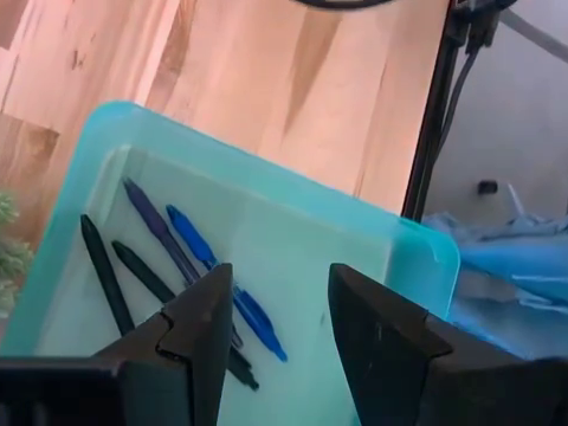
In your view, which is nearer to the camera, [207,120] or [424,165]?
[207,120]

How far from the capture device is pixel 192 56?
0.907 ft

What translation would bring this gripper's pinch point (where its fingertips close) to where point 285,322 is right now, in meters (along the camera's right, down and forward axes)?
(0.000, 0.064, 0.184)

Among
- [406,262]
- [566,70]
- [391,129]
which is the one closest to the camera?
[406,262]

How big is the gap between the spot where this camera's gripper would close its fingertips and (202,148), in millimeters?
170

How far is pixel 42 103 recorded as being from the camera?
23.5 centimetres

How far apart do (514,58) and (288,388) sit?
1.797 meters

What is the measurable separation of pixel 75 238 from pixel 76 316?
5.1 centimetres

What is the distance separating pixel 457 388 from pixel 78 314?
0.800 ft

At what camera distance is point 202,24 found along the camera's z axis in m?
0.281

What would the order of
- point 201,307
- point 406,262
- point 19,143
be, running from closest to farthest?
point 201,307 < point 19,143 < point 406,262

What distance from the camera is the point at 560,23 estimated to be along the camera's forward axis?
1758mm

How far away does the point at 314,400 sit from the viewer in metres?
0.299

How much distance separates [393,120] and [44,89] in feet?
0.902

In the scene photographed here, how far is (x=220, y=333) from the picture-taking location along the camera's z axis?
8.3cm

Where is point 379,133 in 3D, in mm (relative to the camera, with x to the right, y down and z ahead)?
(82, -69, 340)

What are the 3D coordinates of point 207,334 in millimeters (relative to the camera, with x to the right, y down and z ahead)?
(-14, 22, 68)

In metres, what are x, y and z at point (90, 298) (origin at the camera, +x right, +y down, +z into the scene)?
(-0.127, 0.056, 0.240)

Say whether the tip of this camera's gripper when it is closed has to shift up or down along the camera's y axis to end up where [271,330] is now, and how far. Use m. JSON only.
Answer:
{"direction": "down", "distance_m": 0.068}

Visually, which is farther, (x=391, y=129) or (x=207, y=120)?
(x=391, y=129)

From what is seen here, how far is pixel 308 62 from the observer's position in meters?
0.315

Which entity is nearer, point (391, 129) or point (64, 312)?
point (64, 312)

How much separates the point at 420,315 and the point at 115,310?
0.719ft

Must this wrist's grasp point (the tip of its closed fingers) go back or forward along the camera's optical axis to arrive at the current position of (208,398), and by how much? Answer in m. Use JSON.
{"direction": "back", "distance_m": 0.038}

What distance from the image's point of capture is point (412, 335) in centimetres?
6.8

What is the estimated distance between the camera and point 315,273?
0.307 m

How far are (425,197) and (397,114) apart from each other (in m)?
0.079
